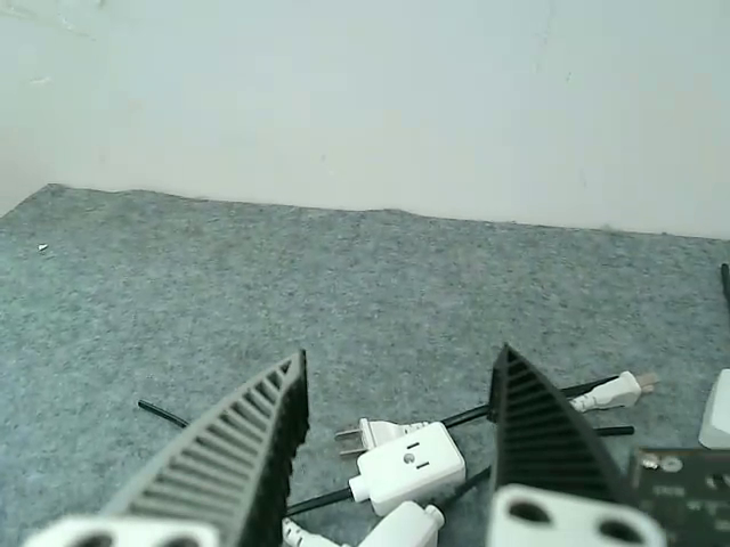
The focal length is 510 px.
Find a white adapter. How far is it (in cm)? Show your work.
Location: (419, 464)
Edges: (353, 493), (456, 449)
Size in the image = sqrt((456 - 353)**2 + (493 - 449)**2) = 112 px
True size ~ 5.6 cm
Depth = focal length * true size / size in the image = 510 * 5.6 / 112 = 25.5 cm
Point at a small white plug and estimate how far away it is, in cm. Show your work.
Location: (622, 392)
Edges: (609, 381), (623, 406)
Size in the image = sqrt((623 - 609)**2 + (406 - 381)**2) = 29 px
True size ~ 1.7 cm
Depth = focal length * true size / size in the image = 510 * 1.7 / 29 = 29.9 cm
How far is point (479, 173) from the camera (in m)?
0.444
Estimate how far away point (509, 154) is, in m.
0.428
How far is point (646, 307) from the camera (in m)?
0.367
